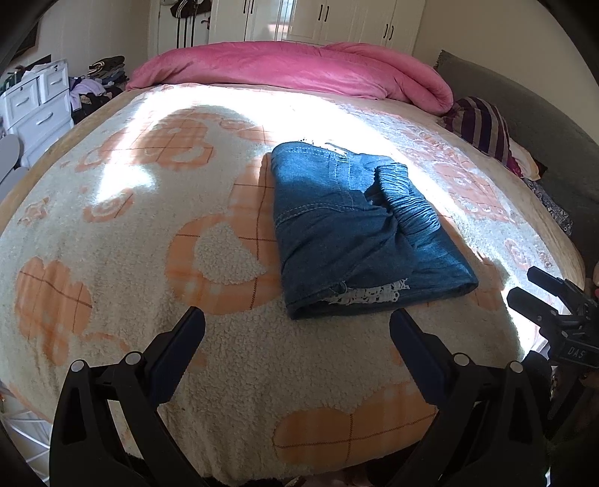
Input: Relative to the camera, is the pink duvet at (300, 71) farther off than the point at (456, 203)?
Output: Yes.
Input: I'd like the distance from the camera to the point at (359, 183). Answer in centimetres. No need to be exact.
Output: 21cm.
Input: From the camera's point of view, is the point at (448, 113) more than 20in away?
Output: Yes.
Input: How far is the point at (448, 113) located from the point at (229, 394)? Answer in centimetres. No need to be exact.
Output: 148cm.
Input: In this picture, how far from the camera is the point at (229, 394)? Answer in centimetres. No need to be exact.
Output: 11cm.
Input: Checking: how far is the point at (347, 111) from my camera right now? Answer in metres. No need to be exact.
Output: 0.53m.
